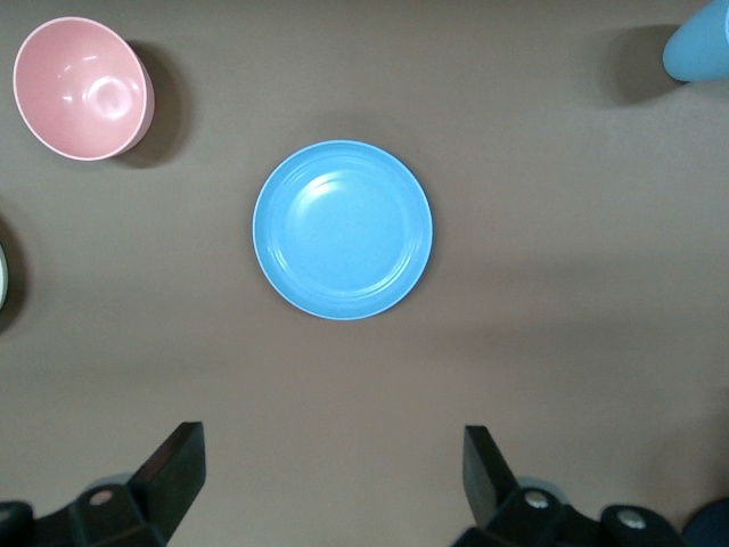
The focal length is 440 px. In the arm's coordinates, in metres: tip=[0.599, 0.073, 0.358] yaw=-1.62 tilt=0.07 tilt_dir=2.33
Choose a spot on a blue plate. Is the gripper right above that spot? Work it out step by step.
Blue plate: at (342, 230)
Going straight down, the gripper lands at: (368, 277)
Offset right in the picture ≈ -0.030 m
Offset up in the picture ≈ 0.054 m
Picture right, in the arm's axes = (cos(yaw), sin(yaw)) = (cos(-1.62), sin(-1.62)) = (-0.049, -0.999)
Picture up, in the arm's axes = (-sin(yaw), cos(yaw)) = (0.999, -0.049)
Move = offset right × picture right + offset up × picture up = -0.030 × (-0.049, -0.999) + 0.054 × (0.999, -0.049) = (0.055, 0.027) m
Target = tip + move = (0.599, 0.073) + (0.055, 0.027) = (0.654, 0.100) m
Distance to move = √(0.055² + 0.027²) = 0.061 m
Lined up (within 0.02 m)? 0.061 ≥ 0.02, so no
